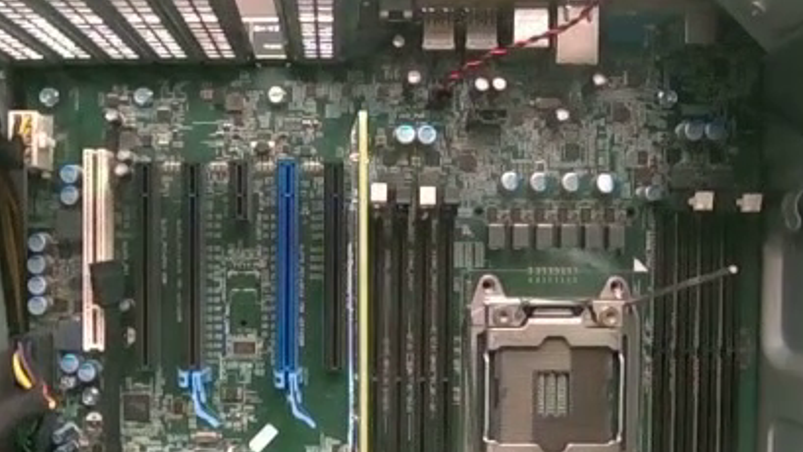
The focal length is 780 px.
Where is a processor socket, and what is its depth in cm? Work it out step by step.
Location: (550, 362)
Edges: (466, 391), (637, 394)
Span in pixels = √((637 - 466)² + (394 - 391)²) = 171 px
Actual span ≈ 7.5 cm
Distance = focal length × actual span / span in pixels = 780 × 7.5 / 171 = 34.2 cm
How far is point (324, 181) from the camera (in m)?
0.33
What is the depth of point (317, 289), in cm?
34.1
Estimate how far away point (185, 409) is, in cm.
34.3
